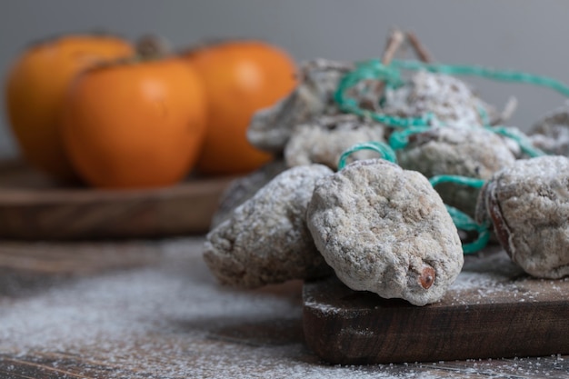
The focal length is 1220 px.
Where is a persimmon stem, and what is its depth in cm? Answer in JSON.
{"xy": [152, 46], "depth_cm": 59.0}
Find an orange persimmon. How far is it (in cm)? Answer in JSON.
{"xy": [48, 91], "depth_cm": 60.0}
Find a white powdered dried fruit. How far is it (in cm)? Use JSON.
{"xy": [385, 232], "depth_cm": 36.8}
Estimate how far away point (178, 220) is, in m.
0.55
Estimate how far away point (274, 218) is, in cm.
39.6
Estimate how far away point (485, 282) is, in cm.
38.4
